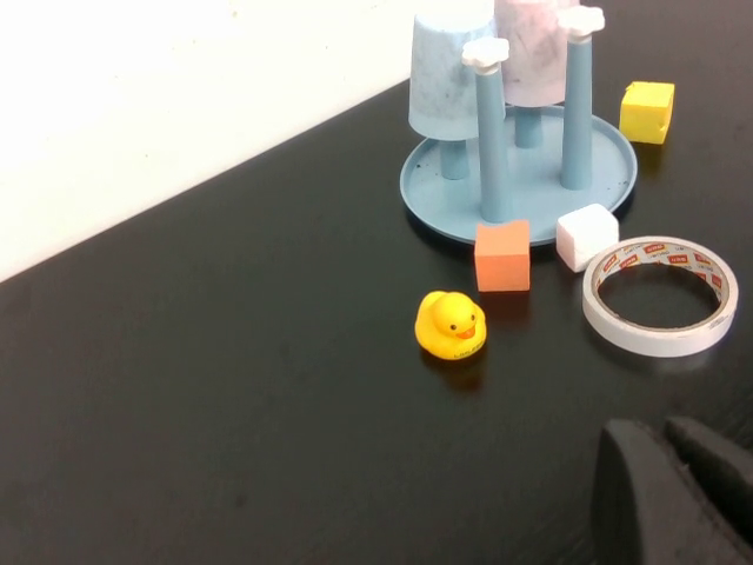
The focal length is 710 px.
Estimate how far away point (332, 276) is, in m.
0.583
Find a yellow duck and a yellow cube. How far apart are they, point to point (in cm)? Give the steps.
Yellow duck: pixel (451, 324), depth ~ 48.1 cm
Yellow cube: pixel (647, 102), depth ~ 63.2 cm
Gap across the image ~ 26.4 cm
Depth gap = 63.2 - 48.1 = 15.1 cm
Total distance = sqrt(gap across the image**2 + depth gap**2) = sqrt(26.4**2 + 15.1**2) = 30.4 cm
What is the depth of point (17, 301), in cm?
61.9
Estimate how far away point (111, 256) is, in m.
0.649
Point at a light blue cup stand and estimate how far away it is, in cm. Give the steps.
Position in the image: (555, 159)
Edge pixels: (405, 201), (606, 123)
Apparent size = sqrt((606 - 405)**2 + (201 - 123)**2) = 216 px
Real size ~ 20.2 cm
Depth = focal length * real size / apparent size = 710 * 20.2 / 216 = 66.4 cm
